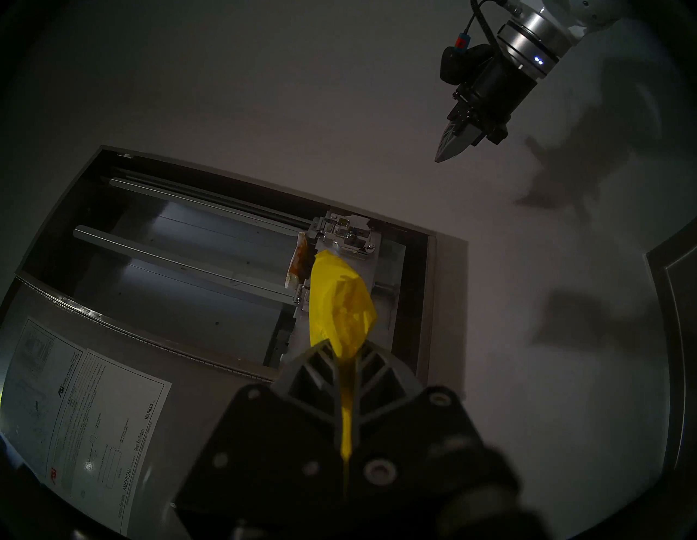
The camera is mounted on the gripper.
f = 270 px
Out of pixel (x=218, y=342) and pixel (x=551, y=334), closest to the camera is pixel (x=218, y=342).
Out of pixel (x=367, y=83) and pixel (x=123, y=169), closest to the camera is pixel (x=123, y=169).
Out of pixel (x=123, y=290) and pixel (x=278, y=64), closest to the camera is pixel (x=123, y=290).
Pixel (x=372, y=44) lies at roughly 44 cm from the camera.
